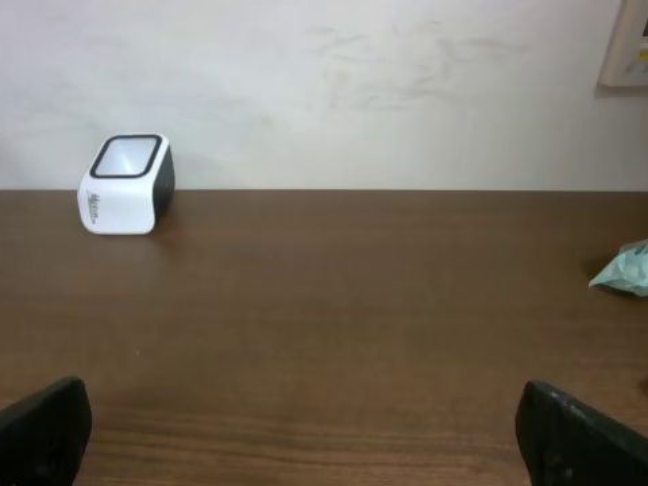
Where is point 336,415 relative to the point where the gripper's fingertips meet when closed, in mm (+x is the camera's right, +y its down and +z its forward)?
(14, 81, 200)

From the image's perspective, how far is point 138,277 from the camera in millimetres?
434

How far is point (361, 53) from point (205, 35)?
0.638 ft

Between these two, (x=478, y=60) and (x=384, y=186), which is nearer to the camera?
(x=478, y=60)

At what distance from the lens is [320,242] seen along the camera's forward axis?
0.501m

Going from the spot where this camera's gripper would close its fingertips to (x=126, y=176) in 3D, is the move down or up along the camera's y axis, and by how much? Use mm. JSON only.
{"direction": "up", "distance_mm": 112}

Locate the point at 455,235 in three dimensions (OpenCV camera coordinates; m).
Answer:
(0.152, -0.009, 0.517)

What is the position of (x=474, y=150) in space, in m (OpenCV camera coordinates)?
(0.205, -0.126, 0.607)

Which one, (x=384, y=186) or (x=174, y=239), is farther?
(x=384, y=186)

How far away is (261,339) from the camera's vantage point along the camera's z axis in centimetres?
35.8

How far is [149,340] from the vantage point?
35.5 centimetres

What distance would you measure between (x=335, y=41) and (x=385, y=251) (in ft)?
0.882

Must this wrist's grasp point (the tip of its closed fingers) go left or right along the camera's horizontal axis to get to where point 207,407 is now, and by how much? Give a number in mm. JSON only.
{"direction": "left", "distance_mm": 75}

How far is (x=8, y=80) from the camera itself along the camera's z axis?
0.560 meters

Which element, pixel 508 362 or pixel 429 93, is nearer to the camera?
pixel 508 362

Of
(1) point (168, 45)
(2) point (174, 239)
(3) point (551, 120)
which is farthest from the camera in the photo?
(3) point (551, 120)

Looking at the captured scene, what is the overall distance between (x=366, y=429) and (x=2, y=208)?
0.580 meters

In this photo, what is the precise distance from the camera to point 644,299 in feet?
1.363

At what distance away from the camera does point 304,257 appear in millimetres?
471

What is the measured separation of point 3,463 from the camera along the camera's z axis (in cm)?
6.6

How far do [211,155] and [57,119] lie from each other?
218mm

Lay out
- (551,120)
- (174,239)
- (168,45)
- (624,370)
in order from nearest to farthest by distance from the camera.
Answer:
(624,370), (174,239), (168,45), (551,120)

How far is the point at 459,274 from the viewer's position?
0.446 metres

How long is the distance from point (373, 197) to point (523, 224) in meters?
0.190

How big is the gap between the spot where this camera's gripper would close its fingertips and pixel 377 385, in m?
0.237

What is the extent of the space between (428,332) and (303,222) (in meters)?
0.233

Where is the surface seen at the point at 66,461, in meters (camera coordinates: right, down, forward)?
(-0.051, 0.044, 0.084)
